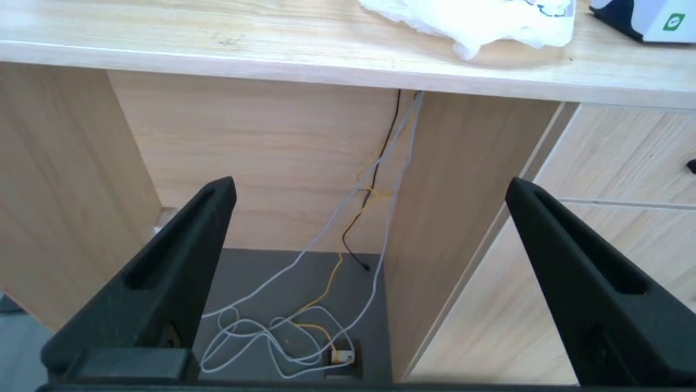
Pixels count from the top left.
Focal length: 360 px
The point at (63, 86) sits 70.7 centimetres from the camera.
In this photo, of the point at (413, 345) and the point at (393, 61), the one closer to the camera is the point at (393, 61).
The point at (616, 203) sits 42.4 centimetres from the camera.
From where the picture was taken, the point at (393, 350) is about 106.3 centimetres away.
The point at (74, 250) lies at roughly 74.6 centimetres from the camera.
The vector from the point at (74, 250) to the point at (347, 217) has a length of 70.1 centimetres.
